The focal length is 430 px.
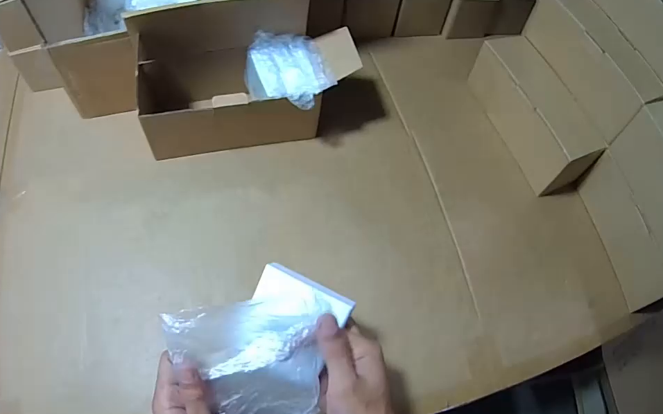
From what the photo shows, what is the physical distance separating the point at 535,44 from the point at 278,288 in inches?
21.68

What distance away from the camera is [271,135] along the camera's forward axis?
515mm

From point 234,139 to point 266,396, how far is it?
30.3 centimetres

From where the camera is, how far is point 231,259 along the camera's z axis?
0.47m

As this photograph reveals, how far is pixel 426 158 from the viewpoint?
0.58 metres

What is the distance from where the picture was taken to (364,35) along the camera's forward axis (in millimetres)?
656

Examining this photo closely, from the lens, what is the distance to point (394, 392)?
0.43 metres

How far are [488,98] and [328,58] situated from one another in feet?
0.97

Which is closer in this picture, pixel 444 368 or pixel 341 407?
pixel 341 407

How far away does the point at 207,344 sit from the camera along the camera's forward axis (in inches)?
12.26

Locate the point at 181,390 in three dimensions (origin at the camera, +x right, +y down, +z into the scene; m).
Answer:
(-0.109, 0.142, 0.291)

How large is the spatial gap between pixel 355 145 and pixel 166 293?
1.014ft

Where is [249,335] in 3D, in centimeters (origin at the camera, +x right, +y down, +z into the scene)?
(-6.3, 10.3, 32.7)

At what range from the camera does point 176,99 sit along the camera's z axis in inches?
22.01

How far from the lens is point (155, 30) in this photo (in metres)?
0.44

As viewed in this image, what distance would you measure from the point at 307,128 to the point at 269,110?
2.47 inches

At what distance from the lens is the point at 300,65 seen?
494mm

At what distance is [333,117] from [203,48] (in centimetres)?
20.3

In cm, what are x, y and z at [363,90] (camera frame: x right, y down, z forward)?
(5.2, -17.1, 61.8)
